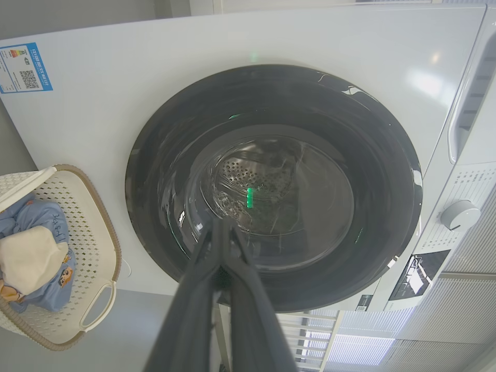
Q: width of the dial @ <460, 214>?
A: approximately 5.3 centimeters
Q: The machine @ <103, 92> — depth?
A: approximately 36.4 centimeters
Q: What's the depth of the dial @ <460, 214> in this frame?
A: approximately 38.9 centimeters
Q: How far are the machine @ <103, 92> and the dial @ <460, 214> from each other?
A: approximately 57.8 centimeters
